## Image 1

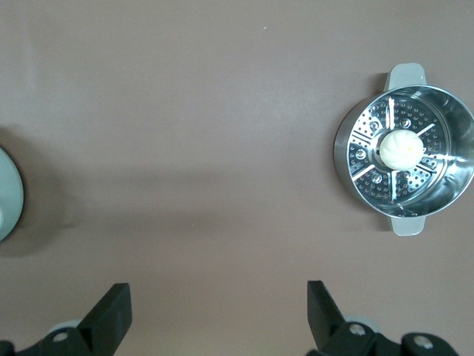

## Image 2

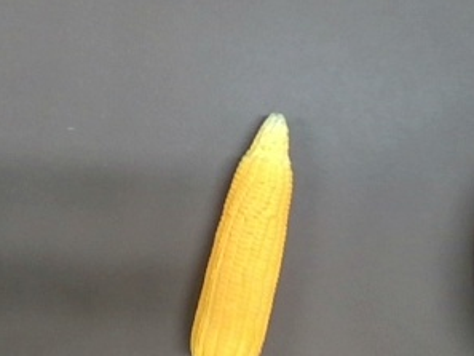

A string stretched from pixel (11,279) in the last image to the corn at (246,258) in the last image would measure 17.0 centimeters.
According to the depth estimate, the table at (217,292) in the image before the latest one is 63.6 centimeters from the camera.
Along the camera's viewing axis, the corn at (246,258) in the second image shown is 39.8 centimeters out.
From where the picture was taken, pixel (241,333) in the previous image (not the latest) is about 64.9 centimeters away.
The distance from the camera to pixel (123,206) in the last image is 43.1 centimeters.
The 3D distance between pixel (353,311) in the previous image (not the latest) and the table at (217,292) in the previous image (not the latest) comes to 29.6 centimeters.
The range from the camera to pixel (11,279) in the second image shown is 43.0 centimeters.
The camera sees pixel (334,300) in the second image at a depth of 44.3 centimeters.
